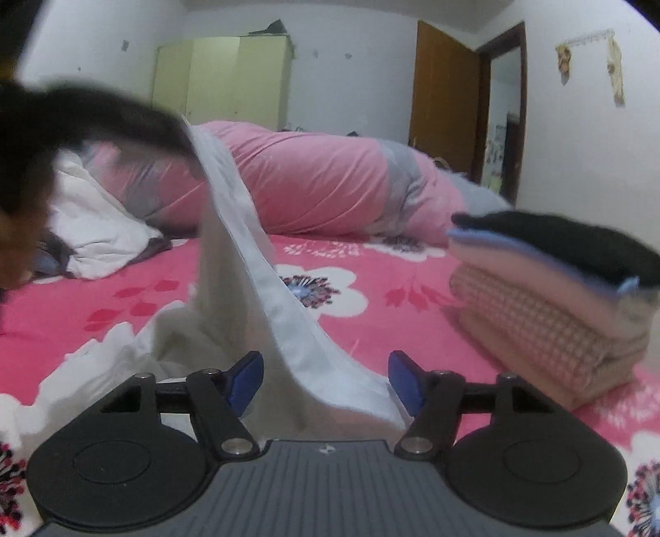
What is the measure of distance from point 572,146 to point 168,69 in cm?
263.6

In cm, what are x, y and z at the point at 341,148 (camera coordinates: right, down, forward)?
(3.2, -33.1, 70.8)

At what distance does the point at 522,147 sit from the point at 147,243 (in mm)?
2045

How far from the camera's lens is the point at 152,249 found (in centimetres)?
61.2

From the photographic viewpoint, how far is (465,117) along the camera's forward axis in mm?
2081

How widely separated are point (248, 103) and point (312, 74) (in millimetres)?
642

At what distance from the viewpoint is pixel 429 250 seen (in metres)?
0.797

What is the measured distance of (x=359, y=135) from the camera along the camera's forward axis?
7.413 ft

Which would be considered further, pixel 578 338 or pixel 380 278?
pixel 380 278

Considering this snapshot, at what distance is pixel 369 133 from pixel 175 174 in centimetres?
199.6

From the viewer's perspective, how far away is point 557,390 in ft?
0.813

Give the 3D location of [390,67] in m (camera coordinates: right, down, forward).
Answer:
(0.502, -1.756, 2.029)

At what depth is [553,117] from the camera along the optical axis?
3.910 ft

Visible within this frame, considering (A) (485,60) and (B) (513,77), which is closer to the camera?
(B) (513,77)

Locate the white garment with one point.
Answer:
(264, 289)

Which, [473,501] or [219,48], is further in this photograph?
[219,48]

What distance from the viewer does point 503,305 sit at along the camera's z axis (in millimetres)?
336

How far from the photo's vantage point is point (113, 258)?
523 millimetres
